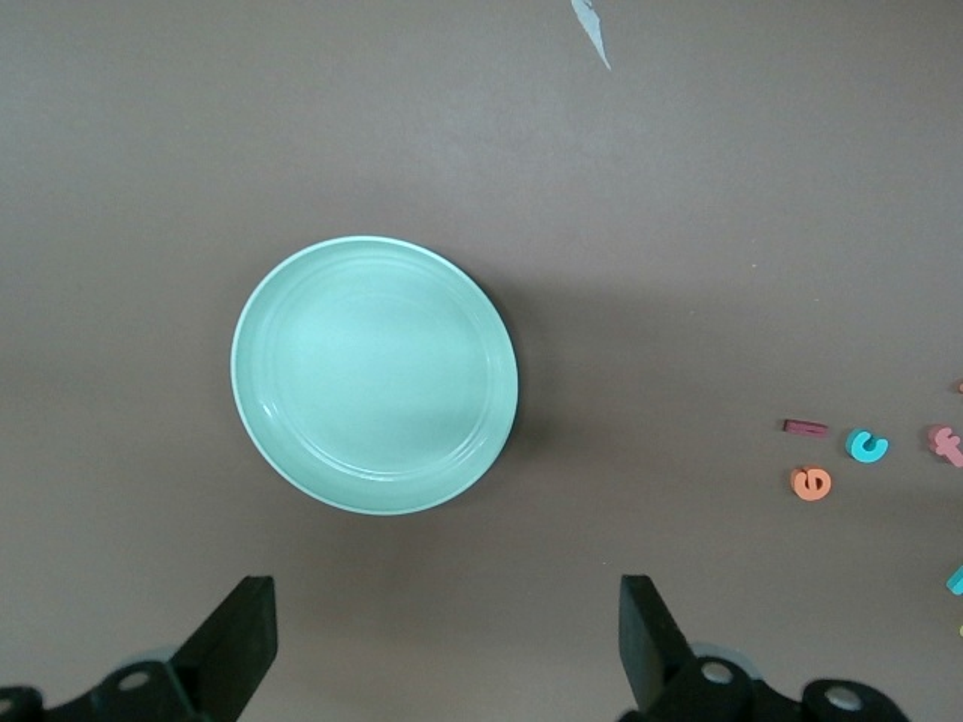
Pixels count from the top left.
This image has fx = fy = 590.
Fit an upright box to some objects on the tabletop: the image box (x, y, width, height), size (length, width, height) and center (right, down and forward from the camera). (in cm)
1. turquoise plate: [232, 236, 286, 278]; [19.3, 18.9, 2.0]; [-7.4, 1.3, 40.9] cm

